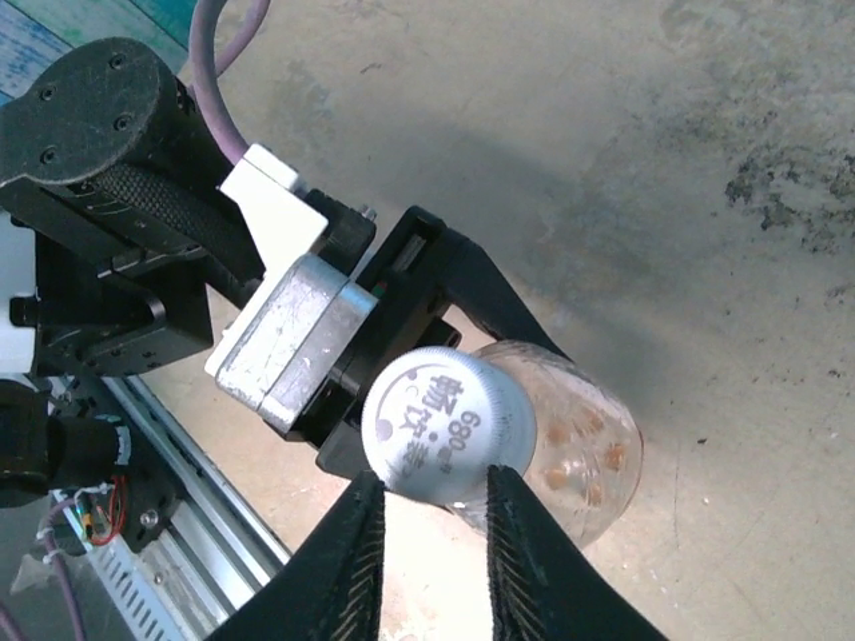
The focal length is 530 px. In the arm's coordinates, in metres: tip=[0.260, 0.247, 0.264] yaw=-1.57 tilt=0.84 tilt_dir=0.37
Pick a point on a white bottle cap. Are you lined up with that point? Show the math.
White bottle cap: at (448, 428)
Spot straight below the gripper: (438, 495)
Error right in the picture ~ 0.002 m
Error up in the picture ~ 0.012 m
Picture right, in the arm's axes = (cos(yaw), sin(yaw)) = (cos(-1.57), sin(-1.57)) = (0.001, -1.000)
Picture up, in the arm's axes = (-sin(yaw), cos(yaw)) = (1.000, 0.001)
Move = error right * picture right + error up * picture up = 0.002 * (0.001, -1.000) + 0.012 * (1.000, 0.001) = (0.012, -0.002) m
New position = tip + move = (0.260, 0.247) + (0.012, -0.002) = (0.272, 0.245) m
Distance to move = sqrt(0.012**2 + (-0.002)**2) = 0.012 m
Lined up (within 0.02 m)? 0.012 < 0.02, so yes
